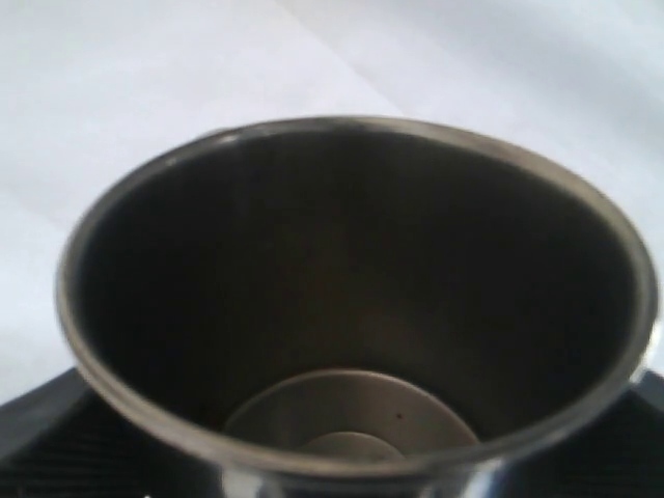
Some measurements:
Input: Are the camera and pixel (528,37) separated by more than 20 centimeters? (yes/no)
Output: Yes.
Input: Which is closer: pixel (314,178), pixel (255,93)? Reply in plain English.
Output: Between pixel (314,178) and pixel (255,93), the one closer to the camera is pixel (314,178).
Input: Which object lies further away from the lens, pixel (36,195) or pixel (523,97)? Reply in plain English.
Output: In terms of distance to the camera, between pixel (36,195) and pixel (523,97) the larger belongs to pixel (523,97).
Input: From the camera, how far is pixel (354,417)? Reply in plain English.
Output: The distance from the camera to pixel (354,417) is 13.1 centimeters.
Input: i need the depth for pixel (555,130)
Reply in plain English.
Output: Pixel (555,130) has a depth from the camera of 40.1 centimeters.
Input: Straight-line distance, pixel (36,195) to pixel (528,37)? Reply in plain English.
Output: The 3D distance between pixel (36,195) and pixel (528,37) comes to 36.3 centimeters.
